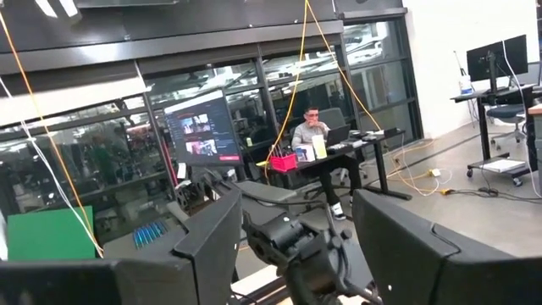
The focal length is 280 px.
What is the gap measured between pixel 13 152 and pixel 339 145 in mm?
3484

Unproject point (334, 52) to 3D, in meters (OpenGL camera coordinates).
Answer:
(0.964, 1.639, -4.462)

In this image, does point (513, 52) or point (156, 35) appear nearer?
point (513, 52)

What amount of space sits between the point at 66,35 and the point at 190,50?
1298mm

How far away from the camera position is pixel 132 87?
3.31 m

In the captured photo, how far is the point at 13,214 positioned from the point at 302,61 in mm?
4084

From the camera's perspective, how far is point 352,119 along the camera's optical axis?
469.6 cm

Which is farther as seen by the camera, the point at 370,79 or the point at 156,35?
the point at 370,79

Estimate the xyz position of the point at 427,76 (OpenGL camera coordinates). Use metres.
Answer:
(2.822, 1.419, -5.087)

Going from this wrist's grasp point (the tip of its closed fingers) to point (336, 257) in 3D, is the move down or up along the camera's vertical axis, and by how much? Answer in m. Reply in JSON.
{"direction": "down", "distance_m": 0.106}

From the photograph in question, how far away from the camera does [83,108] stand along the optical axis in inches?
124.07

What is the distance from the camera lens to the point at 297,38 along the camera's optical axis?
13.456 ft

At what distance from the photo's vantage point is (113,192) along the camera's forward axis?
3411 mm

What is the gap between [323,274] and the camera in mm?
325

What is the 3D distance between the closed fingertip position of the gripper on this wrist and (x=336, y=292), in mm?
273

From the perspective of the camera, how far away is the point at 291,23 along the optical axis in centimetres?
400.7

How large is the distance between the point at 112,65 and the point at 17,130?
3.959 feet

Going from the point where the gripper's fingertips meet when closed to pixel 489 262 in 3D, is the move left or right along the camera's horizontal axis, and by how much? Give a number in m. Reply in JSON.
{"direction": "right", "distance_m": 0.027}

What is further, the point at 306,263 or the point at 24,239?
the point at 24,239

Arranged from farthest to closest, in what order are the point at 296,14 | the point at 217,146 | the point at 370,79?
the point at 370,79
the point at 296,14
the point at 217,146

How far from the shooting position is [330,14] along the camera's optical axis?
430.2 cm

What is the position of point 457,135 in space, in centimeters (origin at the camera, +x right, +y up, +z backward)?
(334.8, 31.1, -501.8)

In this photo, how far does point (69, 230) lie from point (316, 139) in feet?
8.79

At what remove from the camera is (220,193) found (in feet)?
1.59

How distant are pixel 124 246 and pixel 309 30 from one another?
3.89 m

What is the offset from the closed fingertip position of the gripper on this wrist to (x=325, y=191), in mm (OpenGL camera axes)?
(576, -430, -3127)

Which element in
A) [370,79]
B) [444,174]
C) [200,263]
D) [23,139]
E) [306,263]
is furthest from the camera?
[370,79]
